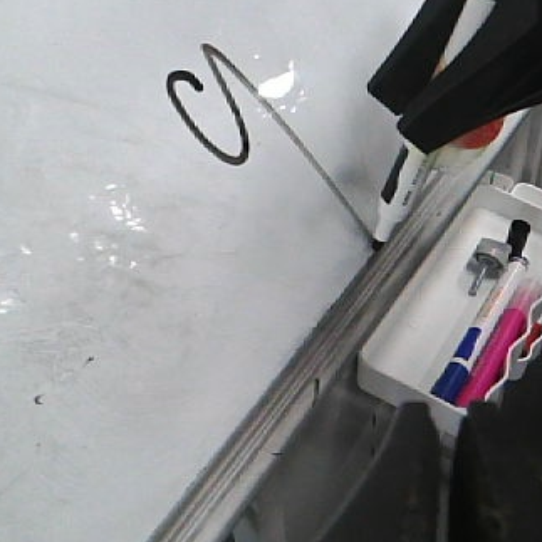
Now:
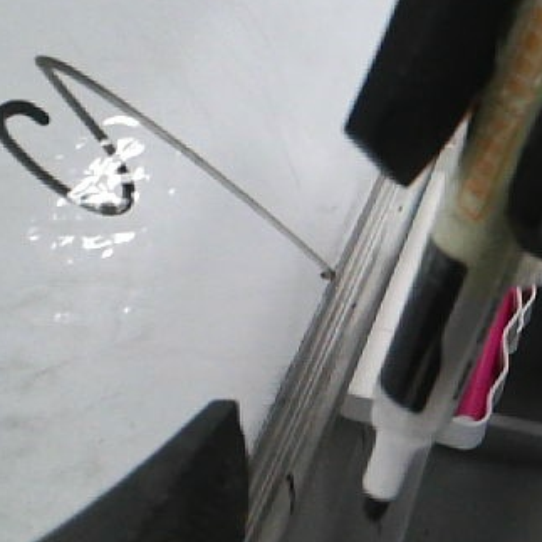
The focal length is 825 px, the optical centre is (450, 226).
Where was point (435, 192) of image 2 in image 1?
[471, 207]
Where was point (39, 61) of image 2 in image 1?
[204, 47]
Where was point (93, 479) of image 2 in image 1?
[183, 338]
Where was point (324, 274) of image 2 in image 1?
[372, 244]
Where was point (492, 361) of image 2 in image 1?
[495, 369]
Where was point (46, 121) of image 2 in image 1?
[200, 89]
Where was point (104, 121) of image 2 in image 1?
[239, 99]
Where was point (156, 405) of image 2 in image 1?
[234, 302]
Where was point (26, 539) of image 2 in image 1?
[133, 363]
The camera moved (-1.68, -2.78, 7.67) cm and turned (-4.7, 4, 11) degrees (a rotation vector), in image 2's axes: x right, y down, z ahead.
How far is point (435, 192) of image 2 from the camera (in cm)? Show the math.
In image 1: (471, 207)
Lens distortion: small
Without the rotation = (471, 207) rotated by (4.7, -4, -11) degrees = (403, 141)
Shift in y = 141 - 192 = -51 px
Pixels from centre = 141 - 226 = -85 px
Depth = (focal length * move down - pixels from centre * move ahead) / shift = (825 * (-2.78) - (-85) * 7.67) / (-51) = (-2293.5 - (-651.95)) / (-51) = -1641.55 / (-51) = 32.2 cm
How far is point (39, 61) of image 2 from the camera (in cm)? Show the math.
In image 1: (204, 47)
Lens distortion: small
Without the rotation = (204, 47) rotated by (4.7, -4, -11) degrees = (97, 28)
Shift in x = 97 - 39 = 58 px
Pixels from centre = 97 - 450 = -353 px
Depth = (focal length * move right - pixels from centre * move ahead) / shift = (825 * (-1.68) - (-353) * 7.67) / 58 = (-1386 - (-2707.51)) / 58 = 1321.51 / 58 = 22.8 cm
